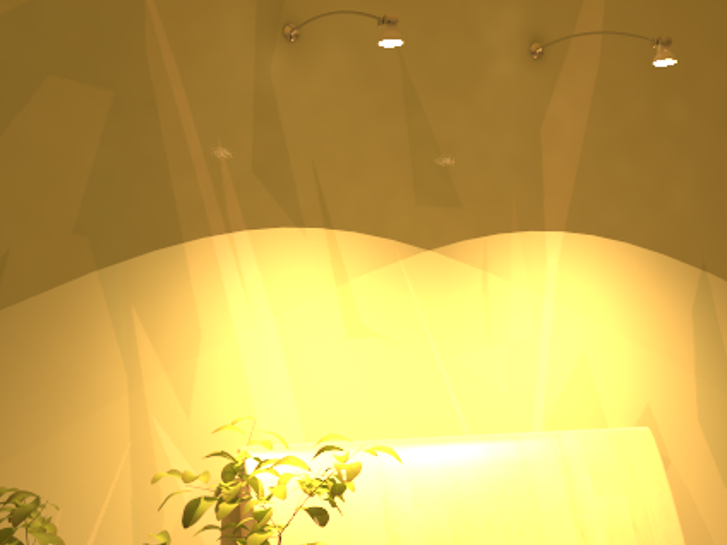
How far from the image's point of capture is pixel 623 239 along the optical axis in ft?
12.0

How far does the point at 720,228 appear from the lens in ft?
12.4

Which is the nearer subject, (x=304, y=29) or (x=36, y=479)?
(x=36, y=479)

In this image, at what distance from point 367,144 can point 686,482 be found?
1.13 m

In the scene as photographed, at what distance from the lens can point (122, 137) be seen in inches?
126

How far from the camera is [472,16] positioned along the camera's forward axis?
358 cm

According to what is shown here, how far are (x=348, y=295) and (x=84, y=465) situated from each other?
27.3 inches

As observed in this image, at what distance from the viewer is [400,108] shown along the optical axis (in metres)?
3.47

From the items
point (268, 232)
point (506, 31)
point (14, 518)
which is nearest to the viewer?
point (14, 518)

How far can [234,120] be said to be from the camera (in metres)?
3.31

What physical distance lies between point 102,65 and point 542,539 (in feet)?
4.52

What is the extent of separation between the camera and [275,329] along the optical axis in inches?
129

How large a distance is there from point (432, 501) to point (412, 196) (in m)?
0.70

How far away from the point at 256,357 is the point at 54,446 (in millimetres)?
472

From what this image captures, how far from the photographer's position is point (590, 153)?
144 inches

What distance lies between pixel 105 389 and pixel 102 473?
0.56ft

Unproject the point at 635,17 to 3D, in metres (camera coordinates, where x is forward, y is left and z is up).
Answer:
(3.76, -0.66, 0.62)

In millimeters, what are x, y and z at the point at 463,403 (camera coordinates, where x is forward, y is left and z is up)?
(3437, -228, -298)

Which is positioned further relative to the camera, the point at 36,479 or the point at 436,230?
the point at 436,230

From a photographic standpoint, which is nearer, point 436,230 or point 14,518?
point 14,518

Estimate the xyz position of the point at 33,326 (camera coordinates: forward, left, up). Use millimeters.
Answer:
(3073, 664, -110)

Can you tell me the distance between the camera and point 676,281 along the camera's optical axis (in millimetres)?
3713

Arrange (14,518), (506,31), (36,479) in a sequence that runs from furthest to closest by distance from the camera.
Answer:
(506,31) > (36,479) > (14,518)
